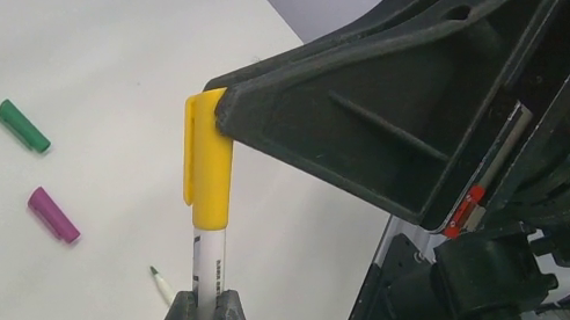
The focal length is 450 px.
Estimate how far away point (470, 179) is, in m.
0.147
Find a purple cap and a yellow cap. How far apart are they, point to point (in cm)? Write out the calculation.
Purple cap: pixel (42, 205), depth ~ 29.8 cm
Yellow cap: pixel (207, 153), depth ~ 12.9 cm
Difference in the image plane ~ 12.1 cm
Depth difference = 29.8 - 12.9 = 16.9 cm
Straight-line distance = sqrt(difference in the image plane**2 + depth difference**2) = sqrt(12.1**2 + 16.9**2) = 20.8 cm
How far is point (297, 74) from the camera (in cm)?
12.6
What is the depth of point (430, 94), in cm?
14.6
